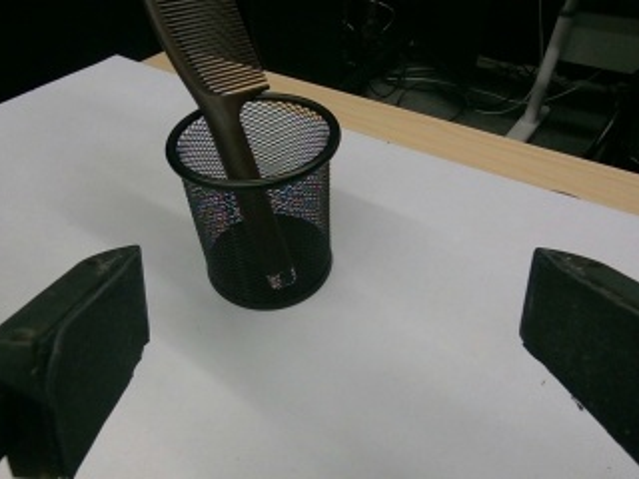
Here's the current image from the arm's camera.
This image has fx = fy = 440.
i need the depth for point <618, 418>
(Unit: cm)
Somewhere near 6.9 centimetres.
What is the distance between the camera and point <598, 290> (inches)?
Roughly 2.8 inches from the viewpoint.
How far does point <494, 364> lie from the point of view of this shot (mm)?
Somewhere near 236 millimetres.
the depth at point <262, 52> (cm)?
I'd say 151.1 centimetres.
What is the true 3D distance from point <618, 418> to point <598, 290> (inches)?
That's roughly 0.8 inches.
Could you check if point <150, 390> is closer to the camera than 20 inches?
Yep.
